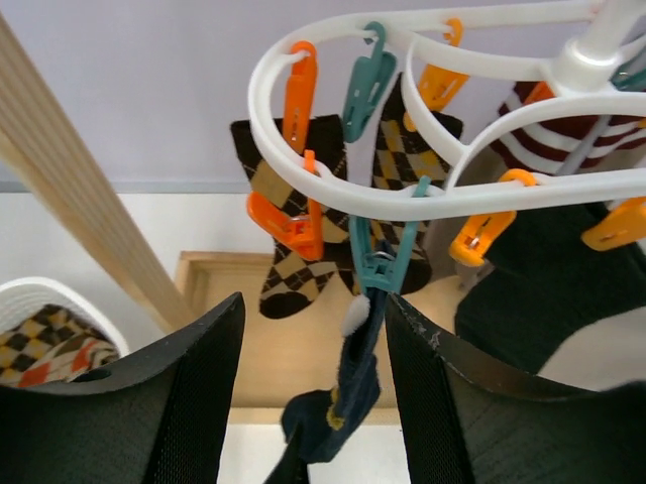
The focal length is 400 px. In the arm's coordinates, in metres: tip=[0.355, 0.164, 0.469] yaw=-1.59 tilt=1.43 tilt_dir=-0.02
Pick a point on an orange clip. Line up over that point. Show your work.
Orange clip: at (299, 232)
Where the gripper would land: (297, 436)
Offset right in the picture ≈ -0.006 m
Offset up in the picture ≈ 0.050 m
Picture right, in the arm's axes = (cos(yaw), sin(yaw)) = (cos(-1.59), sin(-1.59)) = (-0.019, -1.000)
Picture up, in the arm's axes = (-sin(yaw), cos(yaw)) = (1.000, -0.019)
Move = offset right × picture right + offset up × picture up = -0.006 × (-0.019, -1.000) + 0.050 × (1.000, -0.019) = (0.050, 0.005) m
Target = tip + move = (0.355, 0.164) + (0.050, 0.005) = (0.405, 0.169) m
Length of the move = √(0.050² + 0.005²) = 0.050 m
Lined up already (within 0.02 m)? 0.050 ≥ 0.02, so no
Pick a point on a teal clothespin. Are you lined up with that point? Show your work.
Teal clothespin: at (373, 71)
Where the gripper would land: (297, 436)
Offset right in the picture ≈ 0.032 m
Offset up in the picture ≈ 0.140 m
Picture right, in the arm's axes = (cos(yaw), sin(yaw)) = (cos(-1.59), sin(-1.59)) = (-0.019, -1.000)
Picture up, in the arm's axes = (-sin(yaw), cos(yaw)) = (1.000, -0.019)
Move = offset right × picture right + offset up × picture up = 0.032 × (-0.019, -1.000) + 0.140 × (1.000, -0.019) = (0.139, -0.035) m
Target = tip + move = (0.355, 0.164) + (0.139, -0.035) = (0.494, 0.129) m
Length of the move = √(0.139² + (-0.035)²) = 0.143 m
Lined up (within 0.02 m)? 0.143 ≥ 0.02, so no
